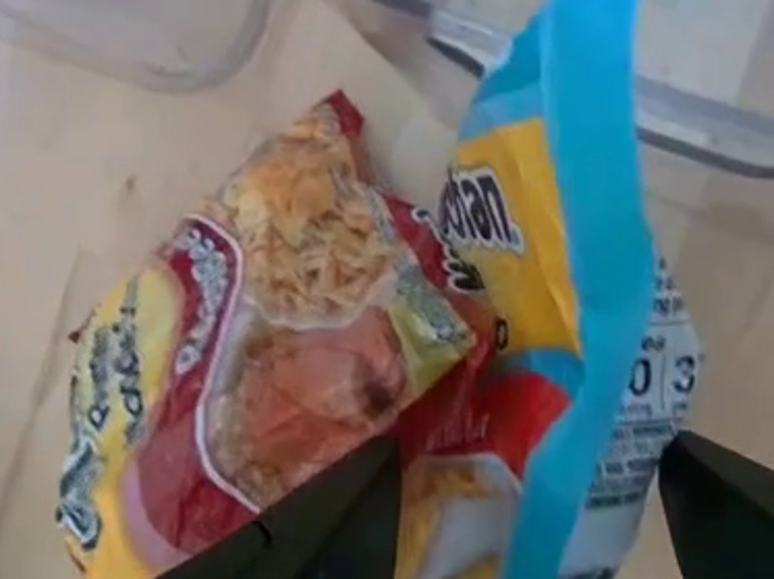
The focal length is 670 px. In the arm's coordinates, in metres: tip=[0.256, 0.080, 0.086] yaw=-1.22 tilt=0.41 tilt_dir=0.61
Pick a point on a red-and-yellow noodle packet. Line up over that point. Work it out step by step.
Red-and-yellow noodle packet: pixel (254, 391)
Where the gripper would land: (526, 454)
Gap right in the picture ≈ -0.048 m
Gap up in the picture ≈ 0.010 m
Picture right, in the arm's axes = (cos(yaw), sin(yaw)) = (cos(-1.22), sin(-1.22)) = (0.344, -0.939)
Picture up, in the arm's axes = (-sin(yaw), cos(yaw)) = (0.939, 0.344)
Move = gap right · picture right + gap up · picture up = -0.048 · (0.344, -0.939) + 0.010 · (0.939, 0.344) = (-0.007, 0.049) m
New position = tip + move = (0.256, 0.080) + (-0.007, 0.049) = (0.249, 0.129) m
Distance to move = √((-0.007)² + 0.049²) = 0.049 m
Lined up before the move (within 0.02 m)? 0.049 ≥ 0.02, so no
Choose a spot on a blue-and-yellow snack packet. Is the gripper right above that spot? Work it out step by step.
Blue-and-yellow snack packet: pixel (553, 268)
Where the gripper would land: (526, 454)
Gap right in the picture ≈ 0.005 m
Gap up in the picture ≈ 0.027 m
Picture right, in the arm's axes = (cos(yaw), sin(yaw)) = (cos(-1.22), sin(-1.22)) = (0.344, -0.939)
Picture up, in the arm's axes = (-sin(yaw), cos(yaw)) = (0.939, 0.344)
Move = gap right · picture right + gap up · picture up = 0.005 · (0.344, -0.939) + 0.027 · (0.939, 0.344) = (0.027, 0.005) m
New position = tip + move = (0.256, 0.080) + (0.027, 0.005) = (0.283, 0.085) m
Distance to move = √(0.027² + 0.005²) = 0.027 m
Lined up (within 0.02 m)? 0.027 ≥ 0.02, so no
